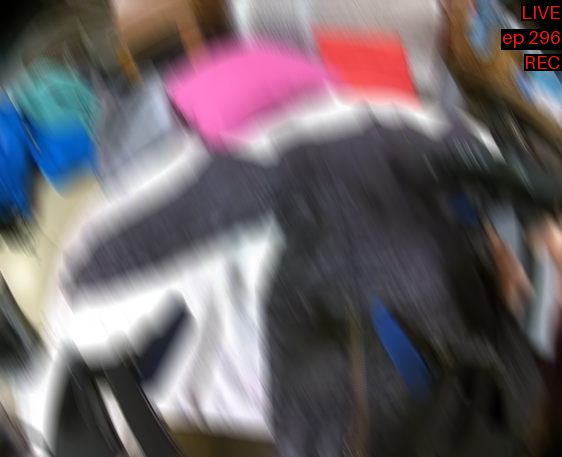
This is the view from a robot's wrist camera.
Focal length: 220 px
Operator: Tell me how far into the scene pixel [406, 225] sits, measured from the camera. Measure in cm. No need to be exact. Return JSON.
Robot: {"result_cm": 23}
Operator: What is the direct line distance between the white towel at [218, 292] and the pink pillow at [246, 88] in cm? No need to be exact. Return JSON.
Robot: {"result_cm": 46}
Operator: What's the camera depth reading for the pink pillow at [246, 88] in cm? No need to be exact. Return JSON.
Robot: {"result_cm": 42}
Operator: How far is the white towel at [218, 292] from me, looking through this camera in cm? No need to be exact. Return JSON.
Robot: {"result_cm": 25}
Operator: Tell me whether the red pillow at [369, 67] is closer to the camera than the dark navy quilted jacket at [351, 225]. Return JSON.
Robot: {"result": false}
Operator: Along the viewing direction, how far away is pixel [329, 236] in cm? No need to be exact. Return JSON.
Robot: {"result_cm": 23}
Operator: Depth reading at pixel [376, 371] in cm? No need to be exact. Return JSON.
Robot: {"result_cm": 15}
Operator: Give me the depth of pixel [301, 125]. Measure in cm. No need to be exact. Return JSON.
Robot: {"result_cm": 47}
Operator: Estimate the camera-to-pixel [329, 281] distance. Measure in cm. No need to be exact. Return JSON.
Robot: {"result_cm": 20}
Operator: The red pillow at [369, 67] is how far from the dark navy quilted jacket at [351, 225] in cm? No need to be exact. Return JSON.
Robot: {"result_cm": 84}
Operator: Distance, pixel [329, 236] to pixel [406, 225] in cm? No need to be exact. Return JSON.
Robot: {"result_cm": 10}
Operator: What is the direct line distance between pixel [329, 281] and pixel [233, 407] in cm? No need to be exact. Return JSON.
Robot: {"result_cm": 17}
